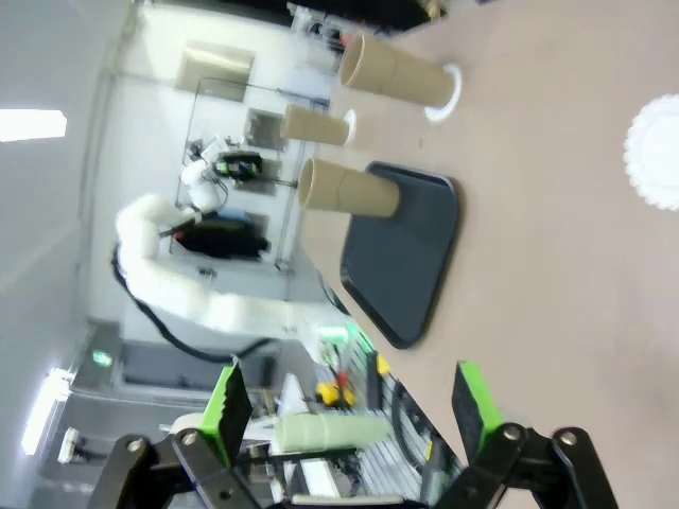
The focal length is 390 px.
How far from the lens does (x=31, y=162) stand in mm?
1990

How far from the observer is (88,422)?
2890 millimetres

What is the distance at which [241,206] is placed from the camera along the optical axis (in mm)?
4129

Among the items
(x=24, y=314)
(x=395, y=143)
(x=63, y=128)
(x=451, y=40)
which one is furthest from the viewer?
(x=63, y=128)

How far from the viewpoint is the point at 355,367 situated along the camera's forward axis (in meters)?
1.053

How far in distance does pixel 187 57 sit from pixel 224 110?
0.739m

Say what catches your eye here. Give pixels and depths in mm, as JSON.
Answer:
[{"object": "bare coaster", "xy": [658, 148], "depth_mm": 234}]

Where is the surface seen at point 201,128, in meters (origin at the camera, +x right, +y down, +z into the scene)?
(-1.539, -1.431, 3.716)

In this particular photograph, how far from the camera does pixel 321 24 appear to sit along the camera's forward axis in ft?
9.887

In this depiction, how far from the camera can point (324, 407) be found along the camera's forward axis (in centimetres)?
101.7

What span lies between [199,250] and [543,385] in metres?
4.100

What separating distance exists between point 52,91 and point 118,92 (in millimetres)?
1393

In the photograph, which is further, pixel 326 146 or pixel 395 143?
pixel 326 146

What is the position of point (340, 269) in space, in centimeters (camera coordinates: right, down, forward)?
(-1.4, 1.2, 80.9)

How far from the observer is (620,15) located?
0.250 metres

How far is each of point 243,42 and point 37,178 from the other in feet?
8.359

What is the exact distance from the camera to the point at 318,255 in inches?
39.55

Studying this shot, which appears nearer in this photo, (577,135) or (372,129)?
(577,135)
